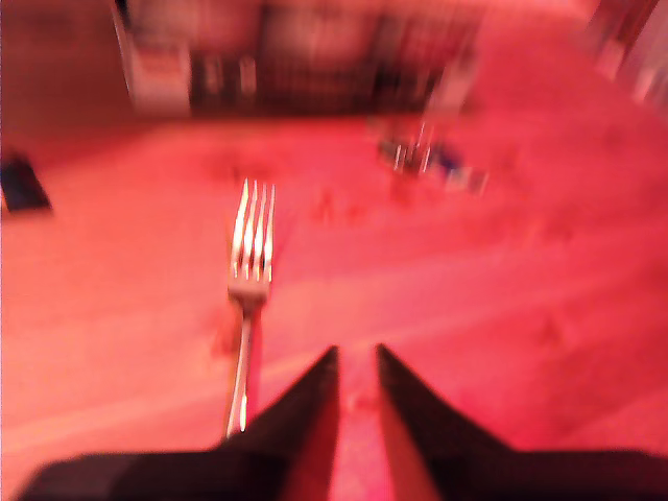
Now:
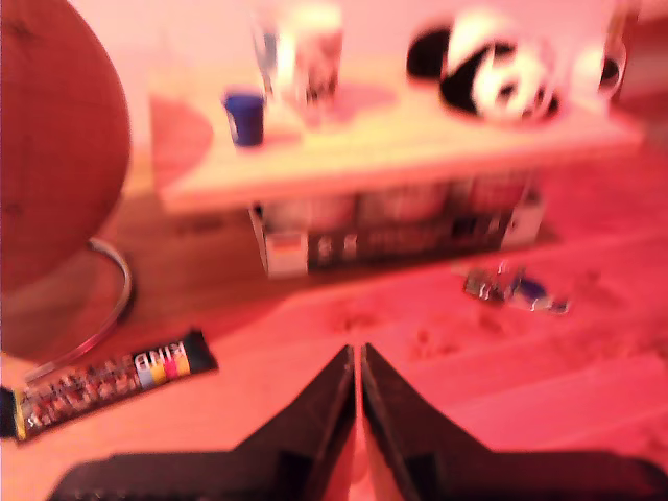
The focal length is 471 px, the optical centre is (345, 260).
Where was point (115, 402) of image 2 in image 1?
out of view
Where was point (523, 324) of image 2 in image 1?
[436, 196]
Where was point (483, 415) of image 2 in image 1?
[384, 290]
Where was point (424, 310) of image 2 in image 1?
[330, 169]
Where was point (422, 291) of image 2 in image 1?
[330, 147]
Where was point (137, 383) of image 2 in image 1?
out of view
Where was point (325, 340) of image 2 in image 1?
[206, 190]
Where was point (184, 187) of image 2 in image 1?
out of view
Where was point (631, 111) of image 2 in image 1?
out of view
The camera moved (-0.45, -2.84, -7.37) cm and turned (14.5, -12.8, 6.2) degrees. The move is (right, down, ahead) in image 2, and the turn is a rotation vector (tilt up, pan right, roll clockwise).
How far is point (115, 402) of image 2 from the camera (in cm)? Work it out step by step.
Same point in image 1: out of view, so can't triangulate
Estimated depth ~ 37.7 cm
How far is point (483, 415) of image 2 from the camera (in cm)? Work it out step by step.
Same point in image 1: (384, 290)
Lens distortion: small
Without the rotation = (384, 290) rotated by (-14.5, 12.8, -6.2) degrees = (509, 408)
Shift in x = 509 - 483 = 26 px
Pixels from centre = 509 - 345 = 164 px
Depth = (focal length * move right - pixels from centre * move ahead) / shift = (471 * (-0.45) - 164 * (-7.37)) / 26 = (-211.95 - (-1208.68)) / 26 = 996.73 / 26 = 38.3 cm
